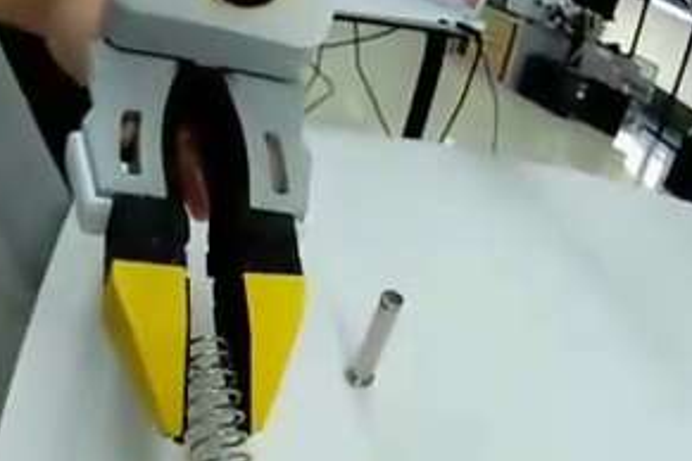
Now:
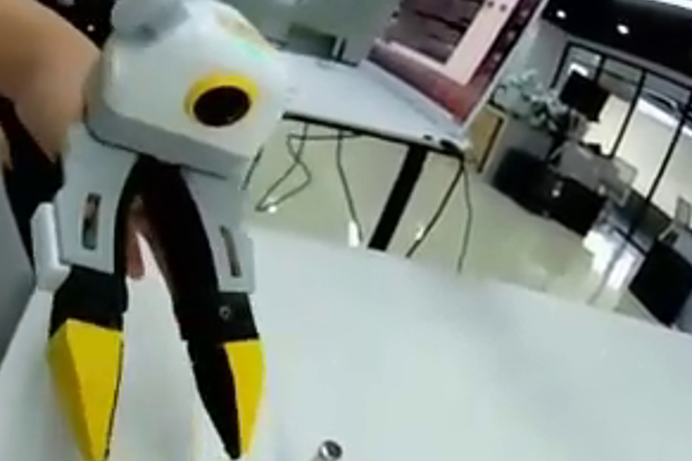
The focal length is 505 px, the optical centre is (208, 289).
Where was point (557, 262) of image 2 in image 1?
[590, 162]
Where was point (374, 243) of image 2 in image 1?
[407, 135]
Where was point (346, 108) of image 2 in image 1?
[359, 1]
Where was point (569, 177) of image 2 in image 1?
[591, 77]
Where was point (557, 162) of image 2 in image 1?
[578, 64]
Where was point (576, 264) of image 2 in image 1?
[609, 164]
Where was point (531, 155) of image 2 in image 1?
[551, 59]
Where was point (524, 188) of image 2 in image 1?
[547, 92]
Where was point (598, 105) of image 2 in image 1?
[611, 4]
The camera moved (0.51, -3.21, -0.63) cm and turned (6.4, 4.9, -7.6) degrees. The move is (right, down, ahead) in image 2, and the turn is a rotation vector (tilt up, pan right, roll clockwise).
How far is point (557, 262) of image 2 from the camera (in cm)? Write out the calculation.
Match in image 1: (590, 162)
Lens distortion: too large to triangulate
Estimated depth ≈ 318.5 cm
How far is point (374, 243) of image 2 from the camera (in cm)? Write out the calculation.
Match in image 1: (407, 135)
Lens distortion: too large to triangulate
Estimated depth ≈ 85.8 cm
